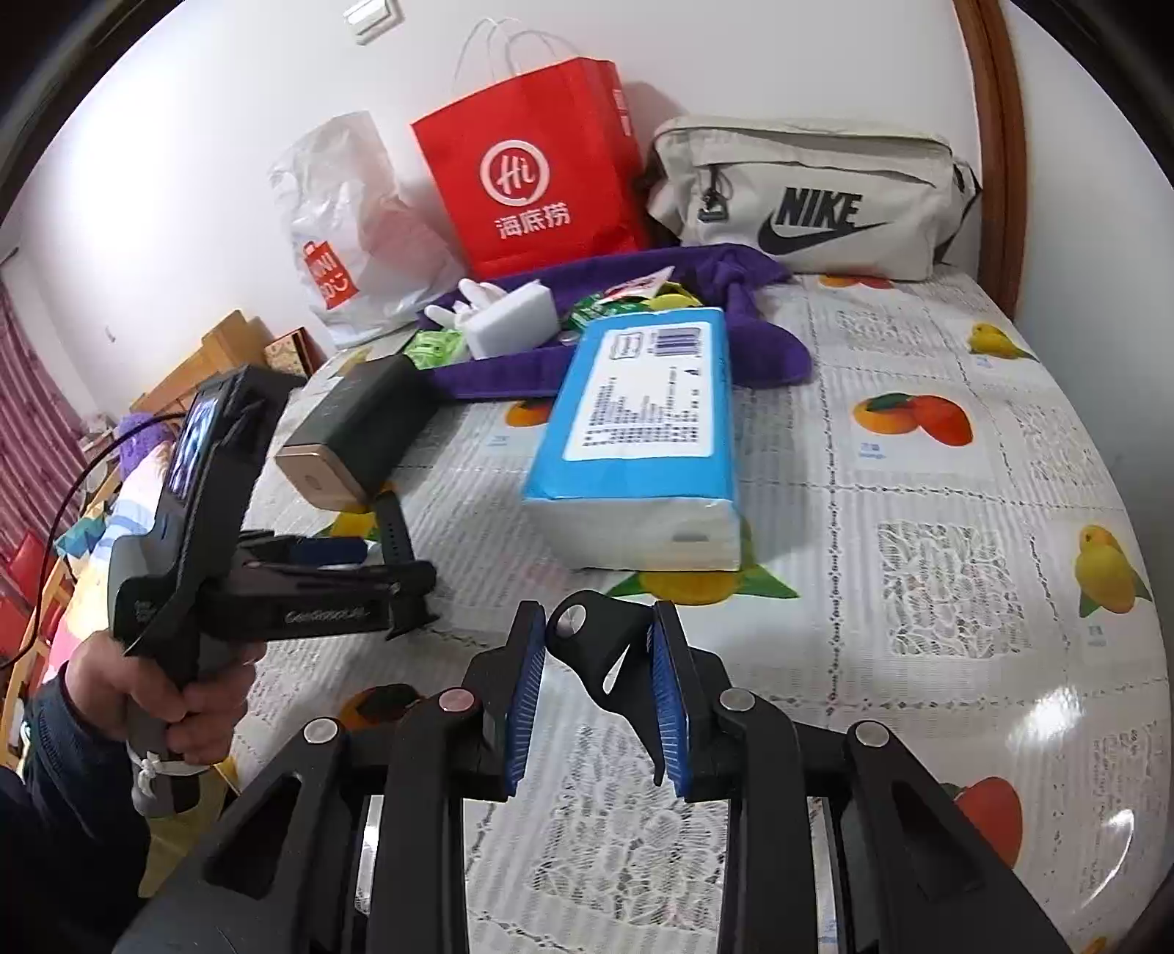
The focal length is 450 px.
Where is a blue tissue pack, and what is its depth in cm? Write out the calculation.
Pixel: (639, 434)
Endpoints: (541, 447), (732, 437)
Span in the image = sqrt((732 - 541)**2 + (447 - 437)**2) = 191 px
Real span ~ 8.6 cm
Depth = focal length * real span / span in the image = 450 * 8.6 / 191 = 20.3 cm
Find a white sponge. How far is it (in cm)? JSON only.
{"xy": [514, 320], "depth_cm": 36.0}
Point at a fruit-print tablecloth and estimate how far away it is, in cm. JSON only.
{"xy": [918, 588], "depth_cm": 16.6}
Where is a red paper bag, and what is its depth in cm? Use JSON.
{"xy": [544, 162], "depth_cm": 39.5}
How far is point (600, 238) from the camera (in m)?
0.455
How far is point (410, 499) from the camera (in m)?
0.303
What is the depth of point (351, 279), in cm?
47.4
